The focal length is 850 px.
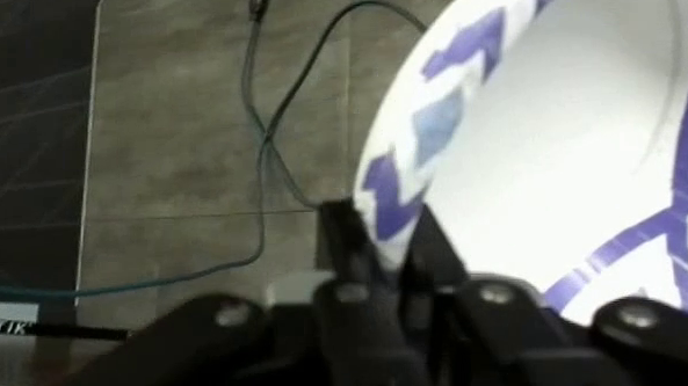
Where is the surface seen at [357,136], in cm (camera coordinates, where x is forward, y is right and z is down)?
(148.9, 2.1, -9.9)

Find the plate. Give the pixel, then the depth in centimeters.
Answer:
[581,92], 21.2 centimeters

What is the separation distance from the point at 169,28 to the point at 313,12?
40.3 cm

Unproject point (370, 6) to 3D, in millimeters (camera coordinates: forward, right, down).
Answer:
(1513, 43, -328)

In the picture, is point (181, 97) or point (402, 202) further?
point (181, 97)

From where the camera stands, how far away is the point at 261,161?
63.46 inches

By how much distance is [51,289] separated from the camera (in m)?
1.974

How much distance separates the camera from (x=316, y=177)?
152.6 centimetres

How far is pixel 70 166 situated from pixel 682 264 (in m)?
1.918

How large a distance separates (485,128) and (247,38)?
1.525 m

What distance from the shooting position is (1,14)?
2.267 m

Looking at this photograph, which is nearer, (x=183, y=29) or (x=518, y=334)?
(x=518, y=334)

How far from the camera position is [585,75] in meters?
0.211

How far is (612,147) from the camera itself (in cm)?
22.4

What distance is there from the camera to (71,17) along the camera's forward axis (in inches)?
81.17

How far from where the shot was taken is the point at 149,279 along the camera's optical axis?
1745 mm

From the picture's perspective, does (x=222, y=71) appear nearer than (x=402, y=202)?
No

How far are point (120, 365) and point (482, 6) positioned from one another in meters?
0.075
